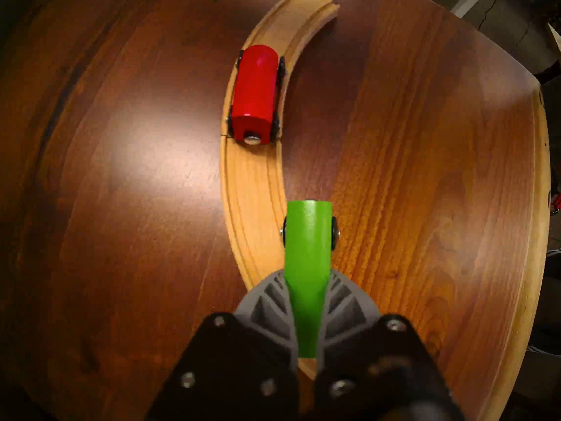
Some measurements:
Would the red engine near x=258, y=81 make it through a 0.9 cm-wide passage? no
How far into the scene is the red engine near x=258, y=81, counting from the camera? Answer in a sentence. Seen from the camera, the red engine near x=258, y=81 lies at a depth of 12.3 cm.
